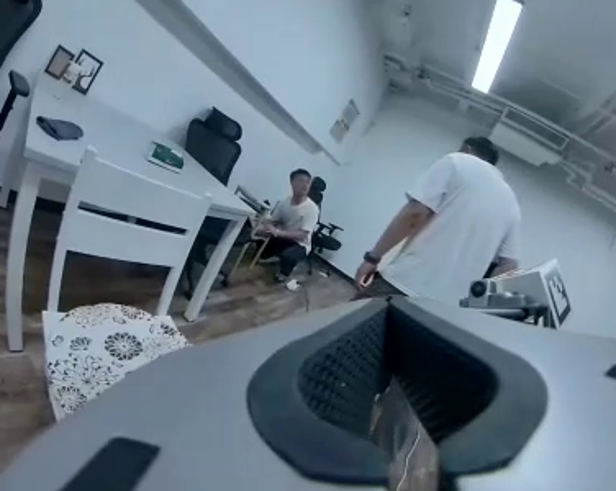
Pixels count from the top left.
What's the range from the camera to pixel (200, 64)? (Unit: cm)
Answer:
146.0 centimetres.
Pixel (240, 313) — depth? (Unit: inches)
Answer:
72.7 inches.
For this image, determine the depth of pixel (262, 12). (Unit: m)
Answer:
1.355 metres.
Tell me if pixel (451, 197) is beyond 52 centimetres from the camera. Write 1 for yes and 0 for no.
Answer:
1
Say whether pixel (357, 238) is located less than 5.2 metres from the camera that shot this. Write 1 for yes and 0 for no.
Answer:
1
